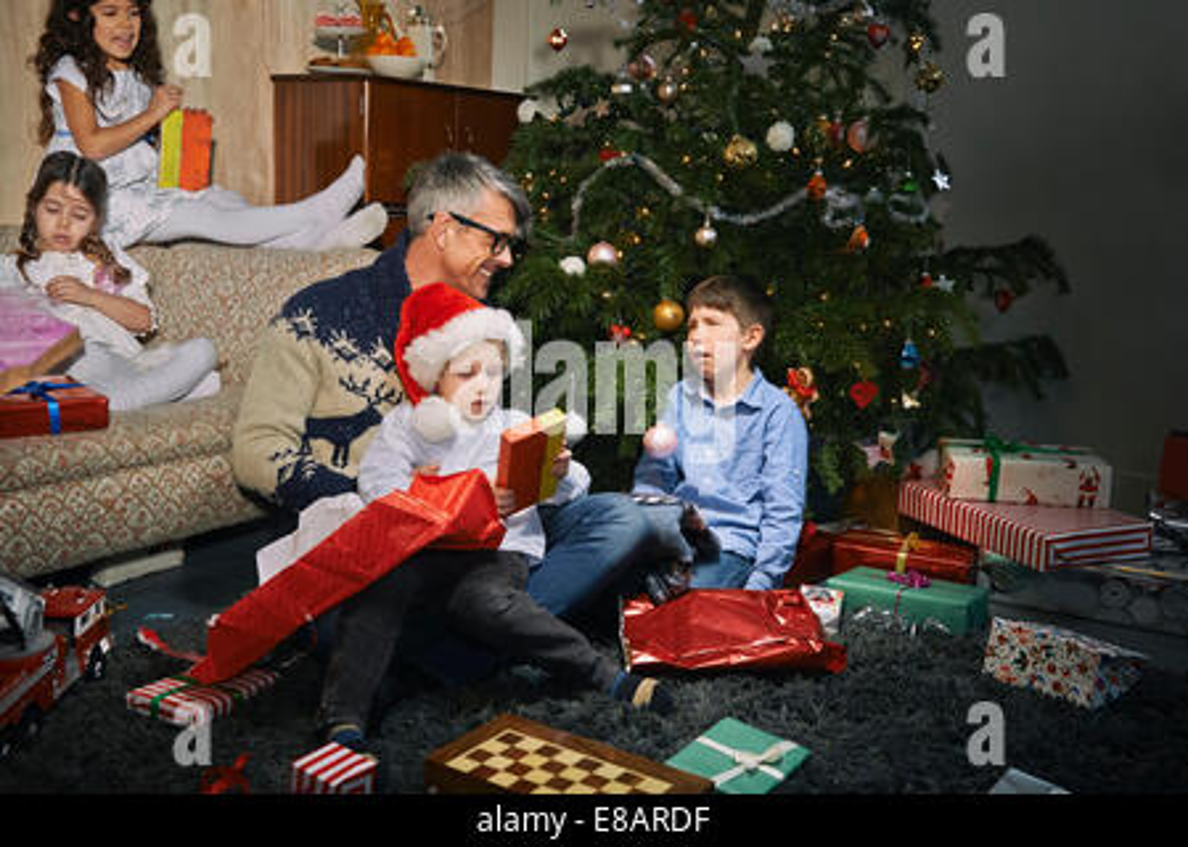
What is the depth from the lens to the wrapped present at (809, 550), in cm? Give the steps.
Edges: (812, 520), (789, 587)
Actual span across the view: about 19.4 cm
Apparent span = sqrt((812 - 789)^2 + (587 - 520)^2) = 71 px
Focal length: about 1010 px
Depth = focal length * actual span / apparent span = 1010 * 19.4 / 71 = 276.0 cm
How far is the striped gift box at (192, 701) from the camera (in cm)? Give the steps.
Edges: (125, 695), (275, 682)
Actual span across the view: about 28.3 cm
Apparent span = sqrt((275 - 125)^2 + (695 - 682)^2) = 151 px
Depth = focal length * actual span / apparent span = 1010 * 28.3 / 151 = 189.3 cm
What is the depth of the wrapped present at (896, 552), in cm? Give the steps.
Edges: (831, 551), (977, 560)
Actual span across the view: about 40.0 cm
Apparent span = sqrt((977 - 831)^2 + (560 - 551)^2) = 146 px
Depth = focal length * actual span / apparent span = 1010 * 40.0 / 146 = 276.7 cm
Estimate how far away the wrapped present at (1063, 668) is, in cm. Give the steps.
Edges: (985, 641), (1132, 685)
Actual span across the view: about 32.2 cm
Apparent span = sqrt((1132 - 985)^2 + (685 - 641)^2) = 153 px
Depth = focal length * actual span / apparent span = 1010 * 32.2 / 153 = 212.6 cm
